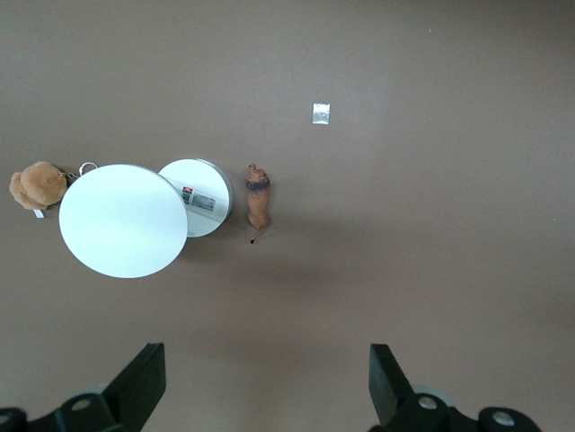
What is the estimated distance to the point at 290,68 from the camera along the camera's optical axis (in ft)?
1.68

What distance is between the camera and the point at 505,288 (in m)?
0.58

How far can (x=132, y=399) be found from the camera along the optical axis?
120 millimetres

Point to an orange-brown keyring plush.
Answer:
(36, 186)

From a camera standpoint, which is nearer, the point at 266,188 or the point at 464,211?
the point at 266,188

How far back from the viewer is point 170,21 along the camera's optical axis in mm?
500

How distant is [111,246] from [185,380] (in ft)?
1.25

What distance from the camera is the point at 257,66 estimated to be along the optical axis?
513 mm

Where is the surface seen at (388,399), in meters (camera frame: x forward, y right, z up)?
(0.120, 0.034, -0.062)

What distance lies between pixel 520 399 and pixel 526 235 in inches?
12.09

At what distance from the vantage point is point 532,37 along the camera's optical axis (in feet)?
1.65

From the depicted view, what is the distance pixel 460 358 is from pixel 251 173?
19.18 inches

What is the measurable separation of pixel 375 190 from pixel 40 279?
0.57m

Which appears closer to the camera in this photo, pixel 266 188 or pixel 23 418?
pixel 23 418

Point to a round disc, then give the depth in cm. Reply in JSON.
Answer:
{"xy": [122, 220], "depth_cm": 33.7}

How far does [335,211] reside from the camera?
1.829 ft

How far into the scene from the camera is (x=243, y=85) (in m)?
0.52

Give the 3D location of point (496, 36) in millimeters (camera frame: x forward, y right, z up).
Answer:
(503, 300, 267)
